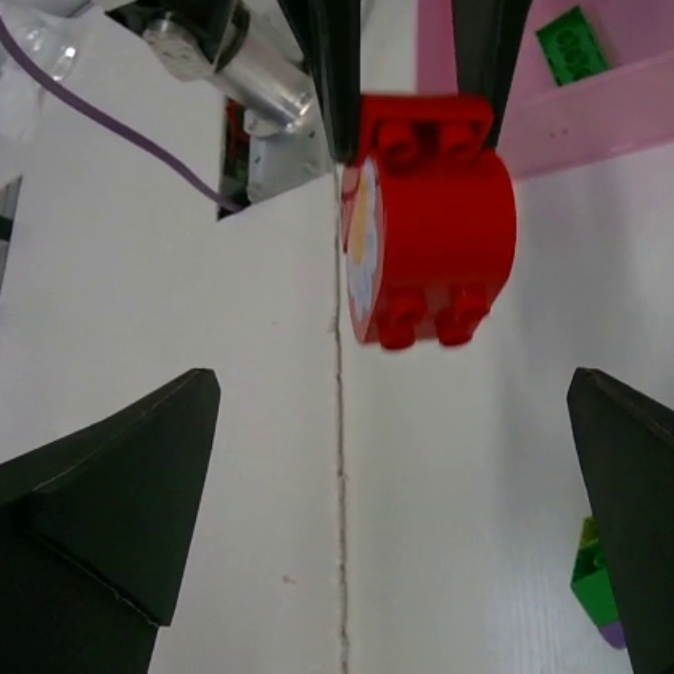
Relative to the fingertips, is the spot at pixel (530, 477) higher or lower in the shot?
Lower.
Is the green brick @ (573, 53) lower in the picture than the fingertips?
No.
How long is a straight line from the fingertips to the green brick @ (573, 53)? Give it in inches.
About 12.2in.
